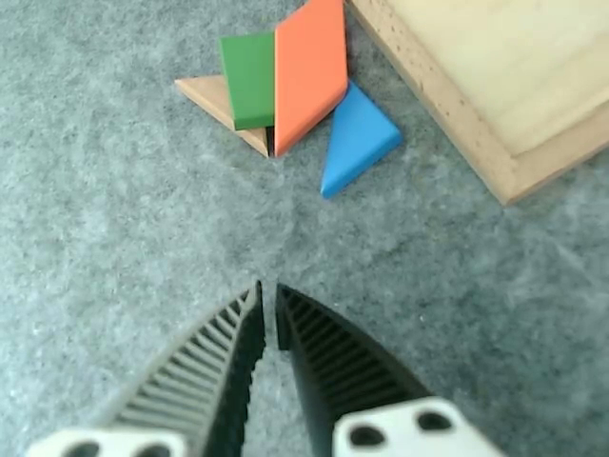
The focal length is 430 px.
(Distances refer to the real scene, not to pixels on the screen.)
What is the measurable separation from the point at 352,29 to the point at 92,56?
113 millimetres

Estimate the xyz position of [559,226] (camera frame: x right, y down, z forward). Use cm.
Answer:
(7.9, 0.1, 13.0)

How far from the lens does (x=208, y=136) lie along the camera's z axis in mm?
155

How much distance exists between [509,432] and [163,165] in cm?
14.0

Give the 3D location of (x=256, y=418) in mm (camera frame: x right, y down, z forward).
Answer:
(-12, 61, 137)

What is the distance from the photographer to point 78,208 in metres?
0.163

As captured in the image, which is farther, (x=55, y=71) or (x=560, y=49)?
(x=55, y=71)

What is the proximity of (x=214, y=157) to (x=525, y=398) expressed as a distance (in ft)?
0.404

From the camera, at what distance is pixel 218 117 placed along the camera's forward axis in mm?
155

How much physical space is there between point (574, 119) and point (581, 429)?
9.1 cm

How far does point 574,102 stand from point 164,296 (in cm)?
14.6

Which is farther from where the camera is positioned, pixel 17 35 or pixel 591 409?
pixel 17 35

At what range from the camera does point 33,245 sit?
0.165 metres

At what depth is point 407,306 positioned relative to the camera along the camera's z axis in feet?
0.441

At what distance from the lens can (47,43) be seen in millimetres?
196

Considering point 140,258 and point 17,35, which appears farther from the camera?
point 17,35

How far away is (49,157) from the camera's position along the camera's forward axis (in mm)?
170

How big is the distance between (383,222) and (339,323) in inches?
1.76

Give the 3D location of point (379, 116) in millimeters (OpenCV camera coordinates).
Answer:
(27, -35, 140)

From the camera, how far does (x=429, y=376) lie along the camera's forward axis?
0.429 feet

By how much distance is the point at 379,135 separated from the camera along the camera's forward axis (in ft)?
0.456
